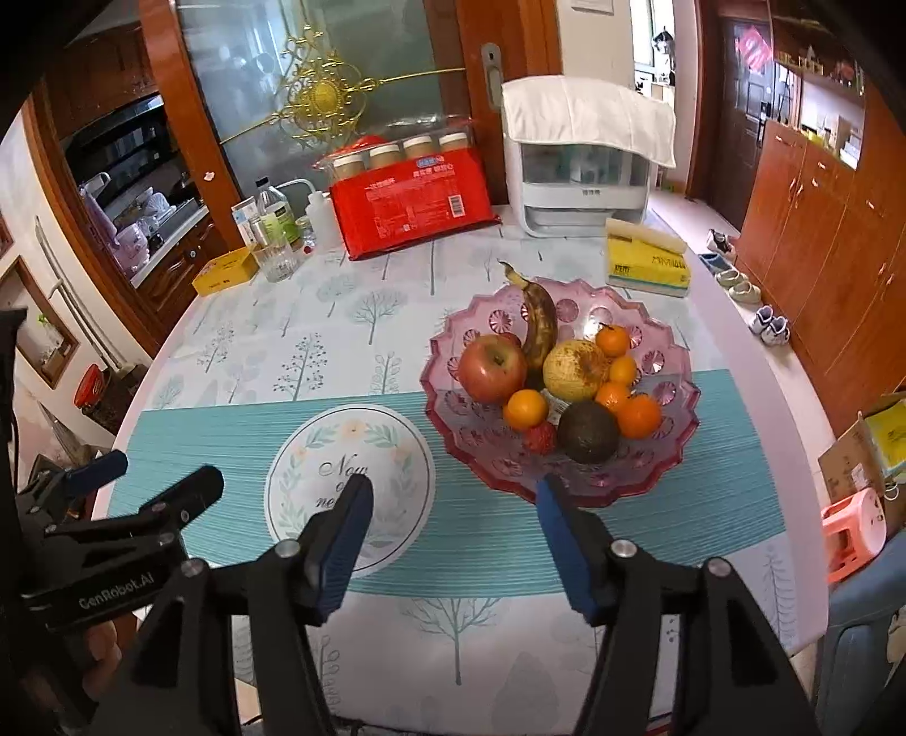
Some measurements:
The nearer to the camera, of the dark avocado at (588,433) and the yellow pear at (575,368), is the dark avocado.
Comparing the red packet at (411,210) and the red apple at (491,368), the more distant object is the red packet.
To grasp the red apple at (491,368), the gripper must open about 6.5 centimetres.
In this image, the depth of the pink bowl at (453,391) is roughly 34.2 centimetres.
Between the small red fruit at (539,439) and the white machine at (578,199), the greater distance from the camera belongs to the white machine.
